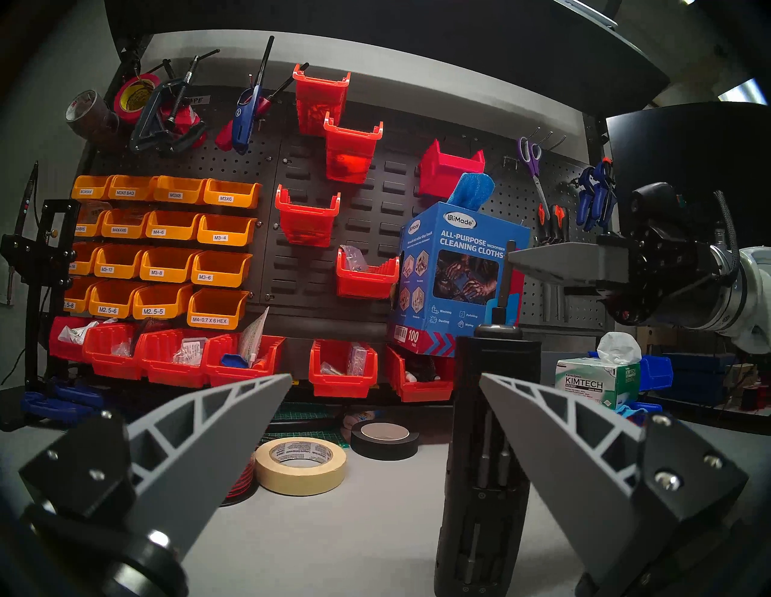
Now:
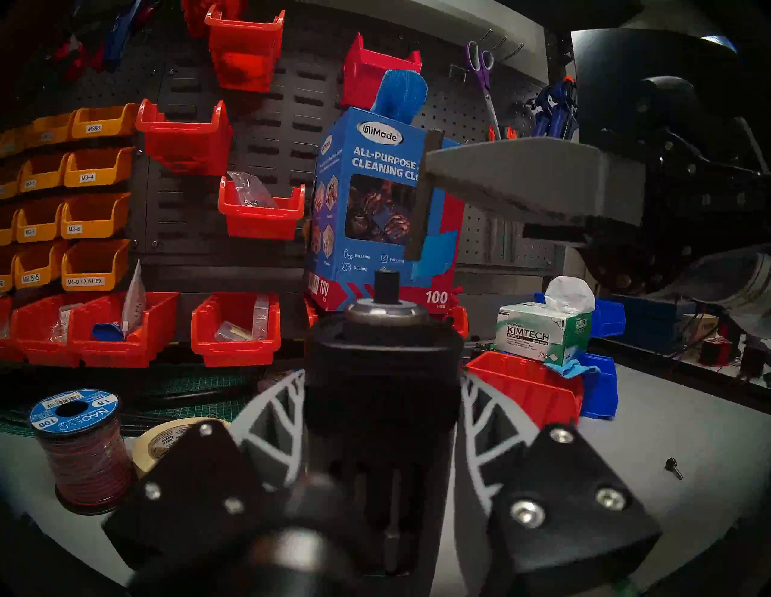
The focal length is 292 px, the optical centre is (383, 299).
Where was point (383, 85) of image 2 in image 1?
[460, 184]
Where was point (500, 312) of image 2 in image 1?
[558, 365]
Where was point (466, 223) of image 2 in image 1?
[524, 288]
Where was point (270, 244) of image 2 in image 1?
[359, 302]
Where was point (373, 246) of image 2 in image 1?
[454, 304]
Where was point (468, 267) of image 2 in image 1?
[526, 327]
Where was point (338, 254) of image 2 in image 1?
[428, 309]
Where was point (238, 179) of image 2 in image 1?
[348, 251]
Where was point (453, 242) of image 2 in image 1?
[516, 302]
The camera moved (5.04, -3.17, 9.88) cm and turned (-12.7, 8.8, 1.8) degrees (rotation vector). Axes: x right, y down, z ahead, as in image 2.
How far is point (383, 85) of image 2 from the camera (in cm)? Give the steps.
Match in image 1: (460, 184)
Lens distortion: too large to triangulate
Depth ≈ 33.6 cm
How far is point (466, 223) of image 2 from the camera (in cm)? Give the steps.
Match in image 1: (524, 288)
Lens distortion: small
With the camera's turn undone = (524, 288) rotated by (12.7, -8.8, -1.8) degrees = (474, 220)
Parallax in x = 474 - 466 = 8 px, too small to triangulate
Depth ≈ 64.1 cm
